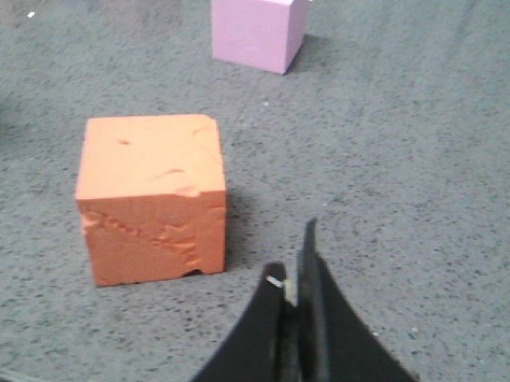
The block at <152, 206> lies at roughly 23.3 cm from the camera.
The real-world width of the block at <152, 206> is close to 6.2 cm.
